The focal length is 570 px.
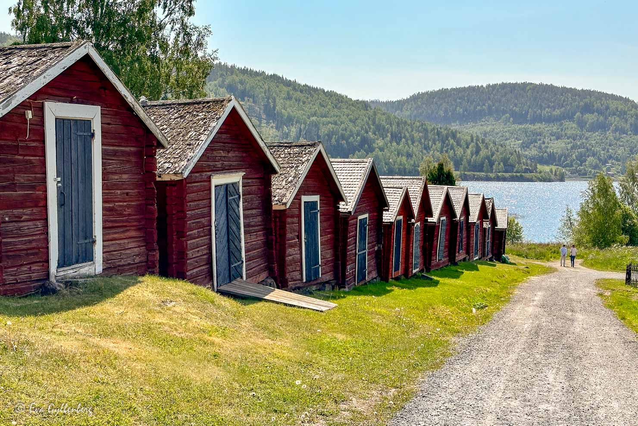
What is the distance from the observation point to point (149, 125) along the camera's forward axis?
42.5ft

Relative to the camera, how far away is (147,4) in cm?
3144

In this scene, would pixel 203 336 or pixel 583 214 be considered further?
pixel 583 214

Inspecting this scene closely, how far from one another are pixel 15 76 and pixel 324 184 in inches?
474

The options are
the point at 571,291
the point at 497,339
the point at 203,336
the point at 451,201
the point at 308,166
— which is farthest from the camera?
the point at 451,201

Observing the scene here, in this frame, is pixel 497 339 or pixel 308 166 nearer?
pixel 497 339

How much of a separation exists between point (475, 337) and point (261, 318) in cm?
622

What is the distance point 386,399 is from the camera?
954 cm

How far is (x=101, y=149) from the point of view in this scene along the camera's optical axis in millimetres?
12172

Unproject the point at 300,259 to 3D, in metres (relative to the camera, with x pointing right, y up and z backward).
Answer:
(-0.65, -1.59, -19.61)

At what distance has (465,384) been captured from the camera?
424 inches

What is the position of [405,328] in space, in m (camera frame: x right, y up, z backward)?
(2.27, -3.05, -14.96)

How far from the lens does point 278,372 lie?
9.77 meters

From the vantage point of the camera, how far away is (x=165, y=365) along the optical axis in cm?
862

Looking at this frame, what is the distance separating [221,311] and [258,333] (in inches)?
43.7

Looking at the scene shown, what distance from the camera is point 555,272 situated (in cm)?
4431

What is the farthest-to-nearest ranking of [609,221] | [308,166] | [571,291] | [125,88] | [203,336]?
[609,221] > [571,291] > [308,166] > [125,88] > [203,336]

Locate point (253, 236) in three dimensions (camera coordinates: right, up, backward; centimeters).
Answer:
(-200, -71, -1739)

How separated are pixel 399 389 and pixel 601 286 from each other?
85.2 feet

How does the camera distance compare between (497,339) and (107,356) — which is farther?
(497,339)

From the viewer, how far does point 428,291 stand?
934 inches

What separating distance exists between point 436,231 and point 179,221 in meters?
23.0

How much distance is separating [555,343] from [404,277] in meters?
14.0
